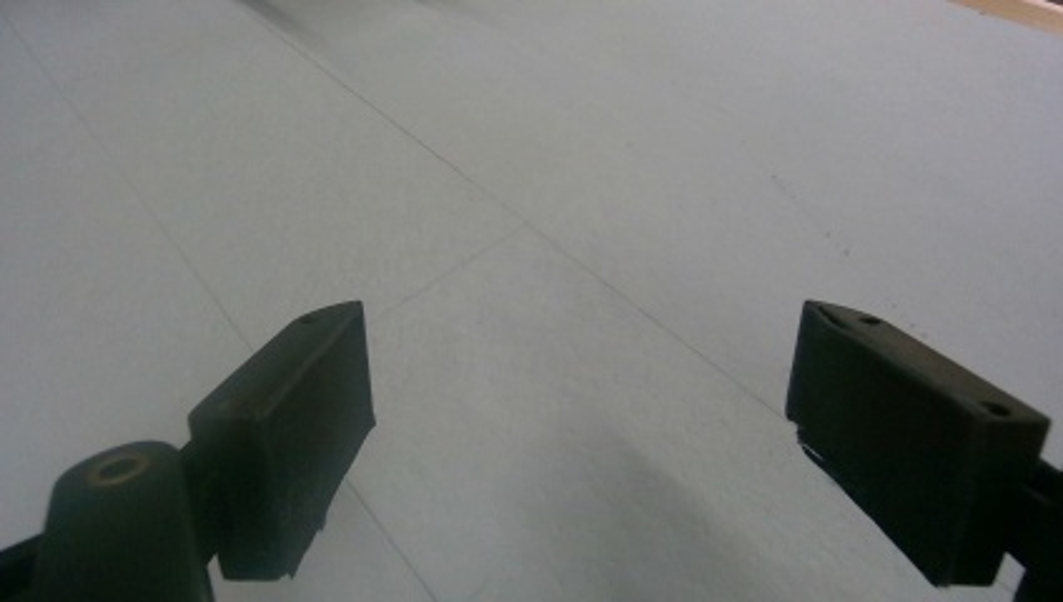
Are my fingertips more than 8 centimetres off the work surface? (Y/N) N.
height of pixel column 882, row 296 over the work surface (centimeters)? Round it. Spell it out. Zero centimetres.
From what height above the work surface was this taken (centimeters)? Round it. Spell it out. Thirteen centimetres.
